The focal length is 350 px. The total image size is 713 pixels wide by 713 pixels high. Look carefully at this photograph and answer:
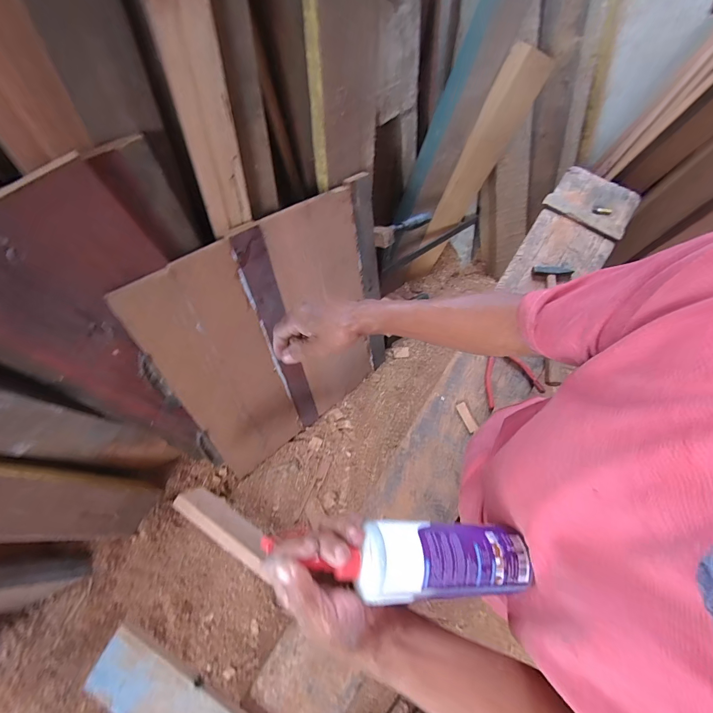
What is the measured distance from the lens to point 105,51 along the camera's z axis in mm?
430

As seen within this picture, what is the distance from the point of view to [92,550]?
0.887m

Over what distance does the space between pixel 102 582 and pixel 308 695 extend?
59.2 centimetres

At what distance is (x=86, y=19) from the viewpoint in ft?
1.323

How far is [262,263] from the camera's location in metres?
0.705

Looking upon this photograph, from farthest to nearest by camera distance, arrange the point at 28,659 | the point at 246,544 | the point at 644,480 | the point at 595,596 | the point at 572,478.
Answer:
the point at 28,659 → the point at 246,544 → the point at 572,478 → the point at 595,596 → the point at 644,480

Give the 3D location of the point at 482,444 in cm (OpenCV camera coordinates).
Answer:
(21.6, 15.1, 60.4)

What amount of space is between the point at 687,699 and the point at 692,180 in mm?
1389

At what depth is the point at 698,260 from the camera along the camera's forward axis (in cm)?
21.1

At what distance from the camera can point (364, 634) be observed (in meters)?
0.311

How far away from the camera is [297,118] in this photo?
678 millimetres

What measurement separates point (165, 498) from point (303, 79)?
1044 mm

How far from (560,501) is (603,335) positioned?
144 mm

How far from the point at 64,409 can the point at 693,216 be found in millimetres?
1739

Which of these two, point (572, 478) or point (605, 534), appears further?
point (572, 478)

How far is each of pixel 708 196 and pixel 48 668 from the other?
2157 mm

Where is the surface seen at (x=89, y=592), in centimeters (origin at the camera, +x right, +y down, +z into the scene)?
(-66.4, 58.8, 87.7)

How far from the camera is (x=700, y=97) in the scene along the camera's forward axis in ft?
3.044

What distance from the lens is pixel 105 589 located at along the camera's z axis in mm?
894

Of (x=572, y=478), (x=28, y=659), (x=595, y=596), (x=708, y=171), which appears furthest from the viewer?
(x=708, y=171)

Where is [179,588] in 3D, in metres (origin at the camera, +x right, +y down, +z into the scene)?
(-0.468, 0.614, 0.932)

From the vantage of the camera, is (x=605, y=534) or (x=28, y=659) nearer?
(x=605, y=534)

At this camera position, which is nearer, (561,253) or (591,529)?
(591,529)
